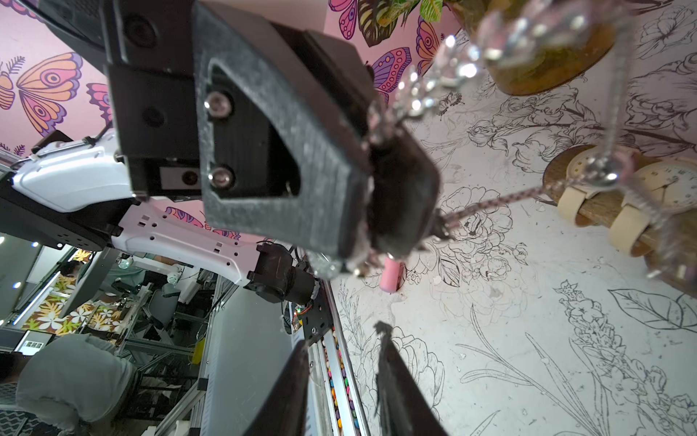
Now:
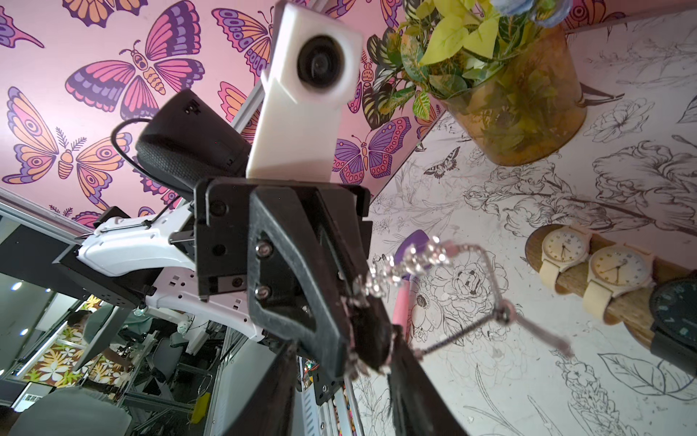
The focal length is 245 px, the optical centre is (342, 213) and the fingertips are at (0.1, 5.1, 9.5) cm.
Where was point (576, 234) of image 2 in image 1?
[613, 153]
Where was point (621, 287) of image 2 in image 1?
[665, 210]
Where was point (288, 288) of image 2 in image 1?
[259, 177]
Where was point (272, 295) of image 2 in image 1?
[235, 184]
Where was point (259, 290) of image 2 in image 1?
[215, 174]
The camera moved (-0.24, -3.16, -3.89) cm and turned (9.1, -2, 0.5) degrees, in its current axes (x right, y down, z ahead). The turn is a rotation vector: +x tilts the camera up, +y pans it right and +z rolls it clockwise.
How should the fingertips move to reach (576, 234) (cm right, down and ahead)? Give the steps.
Match in image 1: (613, 153)
Lens distortion: small
With the camera's turn undone = (613, 153) rotated by (-9.1, 2, -0.5) degrees = (625, 189)
Disparity in x = 625 - 576 = 49 px
Pixels from centre = 625 - 342 = 283 px
Depth = (focal length * move right - pixels from centre * move ahead) / disparity = (245 * (-0.24) - 283 * (-3.89)) / 49 = (-58.8 - (-1100.87)) / 49 = 1042.07 / 49 = 21.3 cm
Right of the camera = (x - centre x) * depth / focal length = (576 - 342) * 21.3 / 245 = 20.3 cm
Down from the camera = (y - centre y) * depth / focal length = (234 - 213) * 21.3 / 245 = 1.8 cm
Offset = (right, down, depth) - fingertips = (20.3, 1.8, 21.3) - (0.1, 5.1, 9.5) = (20.2, -3.3, 11.8) cm
If I closed now, would that point be between the fingertips? no
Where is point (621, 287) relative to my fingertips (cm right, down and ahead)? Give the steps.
Match in image 1: (665, 210)
Lens distortion: small
With the camera's turn undone = (665, 210) rotated by (-9.1, 2, -0.5) degrees = (693, 247)
Disparity in x = 693 - 621 = 72 px
Pixels from centre = 693 - 342 = 351 px
Depth = (focal length * move right - pixels from centre * move ahead) / disparity = (245 * (-0.24) - 351 * (-3.89)) / 72 = (-58.8 - (-1365.39)) / 72 = 1306.59 / 72 = 18.1 cm
Right of the camera ≈ 20.7 cm
Down from the camera ≈ 5.2 cm
Offset = (right, down, depth) - fingertips = (20.7, 5.2, 18.1) - (0.1, 5.1, 9.5) = (20.6, 0.1, 8.6) cm
If I closed now, would that point be between the fingertips? no
